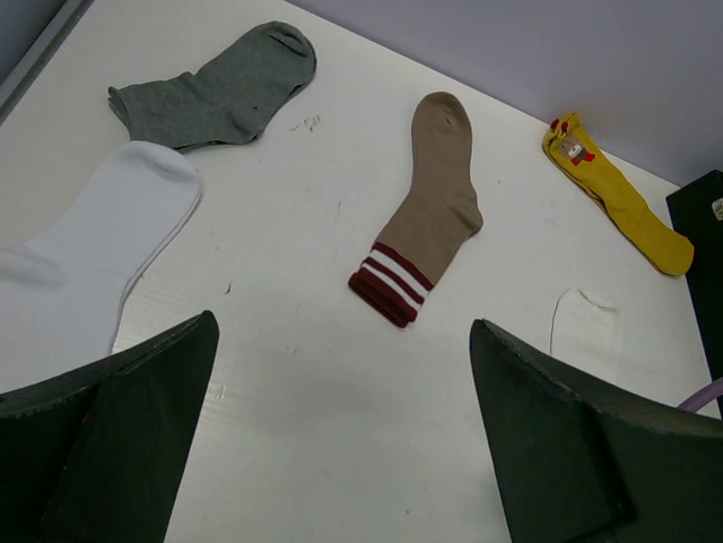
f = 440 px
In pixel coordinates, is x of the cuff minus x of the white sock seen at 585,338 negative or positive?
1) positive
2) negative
2) negative
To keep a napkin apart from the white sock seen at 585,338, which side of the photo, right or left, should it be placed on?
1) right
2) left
2) left
